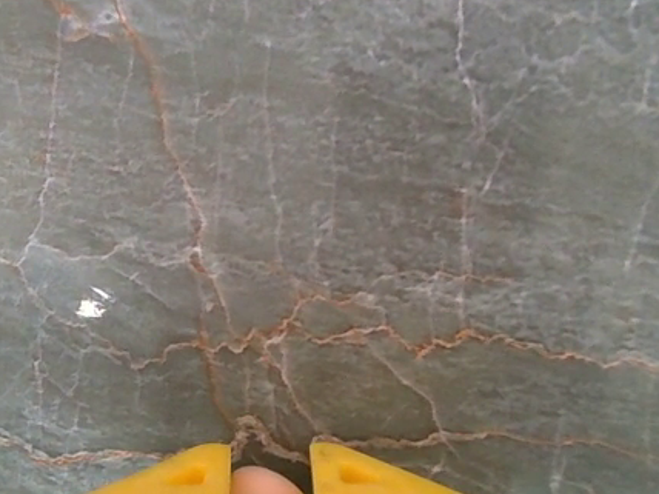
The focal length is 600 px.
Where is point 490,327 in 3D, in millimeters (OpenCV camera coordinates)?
(22, 11, 85)

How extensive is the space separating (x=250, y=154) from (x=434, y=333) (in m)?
0.036

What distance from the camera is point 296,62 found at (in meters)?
0.081

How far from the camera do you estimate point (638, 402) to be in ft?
0.277

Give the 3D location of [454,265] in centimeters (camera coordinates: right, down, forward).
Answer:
(1.7, 0.3, 8.4)

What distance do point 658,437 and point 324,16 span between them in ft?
0.237

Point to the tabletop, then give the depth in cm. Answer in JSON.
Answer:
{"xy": [239, 113], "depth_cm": 8.4}

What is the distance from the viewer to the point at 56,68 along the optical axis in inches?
3.40

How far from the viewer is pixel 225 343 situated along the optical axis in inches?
3.62

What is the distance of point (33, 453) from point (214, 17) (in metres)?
0.081

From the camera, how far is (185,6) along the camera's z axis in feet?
0.268

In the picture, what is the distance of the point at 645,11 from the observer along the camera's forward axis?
7.4 centimetres

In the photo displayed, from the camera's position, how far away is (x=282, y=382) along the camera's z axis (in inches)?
3.62

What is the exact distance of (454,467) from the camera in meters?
0.091

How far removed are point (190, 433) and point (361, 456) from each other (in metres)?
0.030
